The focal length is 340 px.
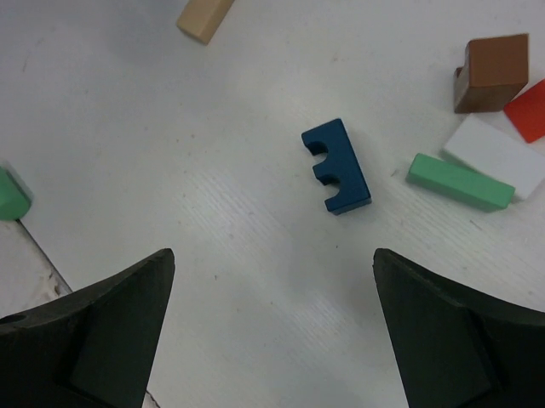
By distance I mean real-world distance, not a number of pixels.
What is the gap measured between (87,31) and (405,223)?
374mm

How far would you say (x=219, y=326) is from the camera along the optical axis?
0.26 m

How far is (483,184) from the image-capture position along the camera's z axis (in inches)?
7.85

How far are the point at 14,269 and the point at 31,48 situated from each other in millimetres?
249

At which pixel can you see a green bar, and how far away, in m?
[460, 181], 0.203 m

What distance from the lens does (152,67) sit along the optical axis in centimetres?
31.8

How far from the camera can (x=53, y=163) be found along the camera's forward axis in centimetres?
33.9

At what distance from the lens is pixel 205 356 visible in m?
0.27

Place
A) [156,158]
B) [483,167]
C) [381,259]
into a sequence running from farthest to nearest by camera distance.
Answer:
[156,158] → [483,167] → [381,259]

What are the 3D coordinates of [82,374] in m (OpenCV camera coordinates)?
(-0.047, 0.039, 0.078)

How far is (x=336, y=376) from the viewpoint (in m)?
0.23

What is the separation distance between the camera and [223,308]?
265 mm

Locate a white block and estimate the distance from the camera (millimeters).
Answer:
(494, 155), 210 millimeters

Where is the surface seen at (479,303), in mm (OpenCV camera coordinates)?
(50, 23, 82)

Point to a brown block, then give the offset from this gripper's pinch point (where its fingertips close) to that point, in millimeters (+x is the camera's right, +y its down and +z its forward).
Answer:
(492, 72), offset (123, -96, 39)

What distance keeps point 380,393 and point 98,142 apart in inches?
12.93

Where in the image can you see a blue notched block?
(336, 166)

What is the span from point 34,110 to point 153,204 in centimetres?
19.8

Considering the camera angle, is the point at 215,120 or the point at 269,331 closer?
the point at 269,331

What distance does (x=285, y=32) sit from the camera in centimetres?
27.8

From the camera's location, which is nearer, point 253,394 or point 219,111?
point 253,394
